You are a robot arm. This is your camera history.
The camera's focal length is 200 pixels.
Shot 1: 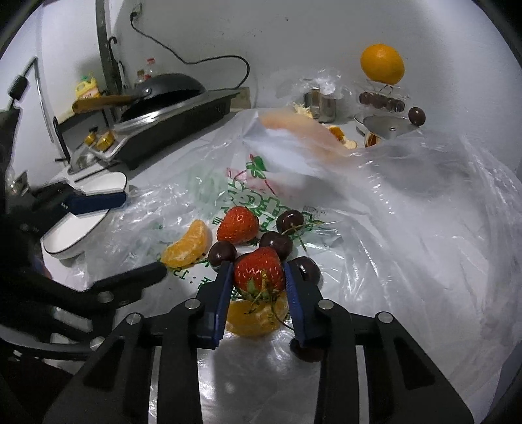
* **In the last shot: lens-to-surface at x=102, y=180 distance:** 285mm.
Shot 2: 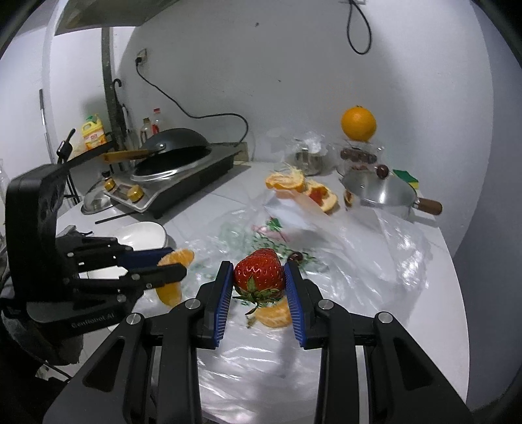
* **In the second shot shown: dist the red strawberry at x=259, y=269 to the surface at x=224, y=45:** 801mm.
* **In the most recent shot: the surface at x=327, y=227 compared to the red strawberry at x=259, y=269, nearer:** The red strawberry at x=259, y=269.
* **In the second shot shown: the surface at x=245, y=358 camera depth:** 182mm.
